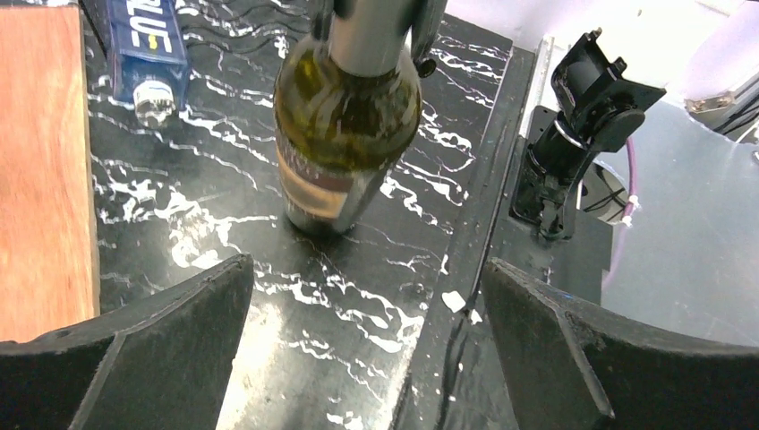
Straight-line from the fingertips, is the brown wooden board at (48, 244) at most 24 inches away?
yes
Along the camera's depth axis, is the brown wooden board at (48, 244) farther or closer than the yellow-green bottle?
farther
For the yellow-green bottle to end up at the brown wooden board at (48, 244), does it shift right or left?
left
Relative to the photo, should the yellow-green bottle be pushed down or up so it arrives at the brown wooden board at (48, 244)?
down
